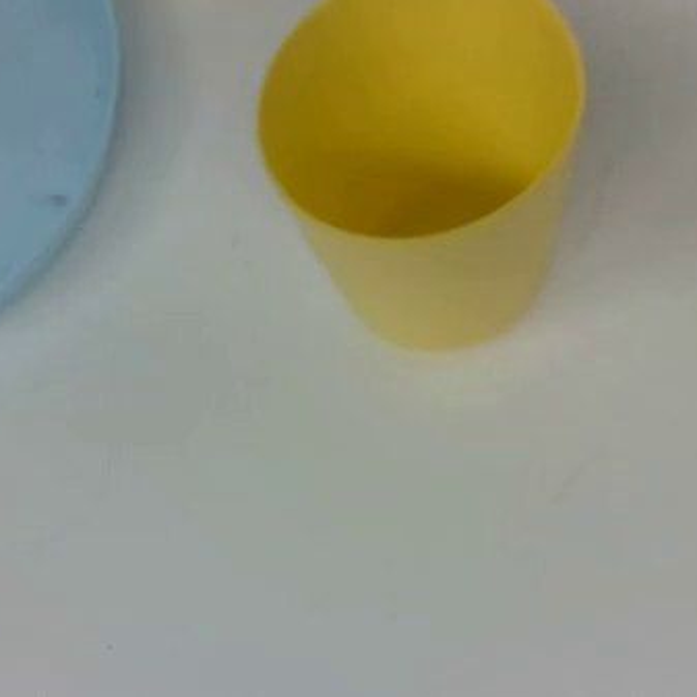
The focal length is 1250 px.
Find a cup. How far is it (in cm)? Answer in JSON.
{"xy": [422, 164], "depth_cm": 36.3}
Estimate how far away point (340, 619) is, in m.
0.350
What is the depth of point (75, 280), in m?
0.400
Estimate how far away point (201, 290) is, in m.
0.388
